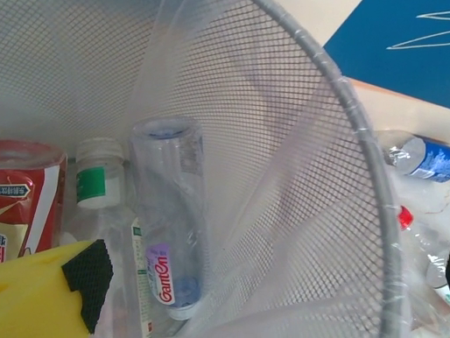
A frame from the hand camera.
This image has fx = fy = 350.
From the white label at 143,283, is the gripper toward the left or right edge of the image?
right
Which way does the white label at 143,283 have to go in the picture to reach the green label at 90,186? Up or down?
up
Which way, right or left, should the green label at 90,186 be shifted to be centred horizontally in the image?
right
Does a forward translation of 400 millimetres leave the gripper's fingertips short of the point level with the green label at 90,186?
No.
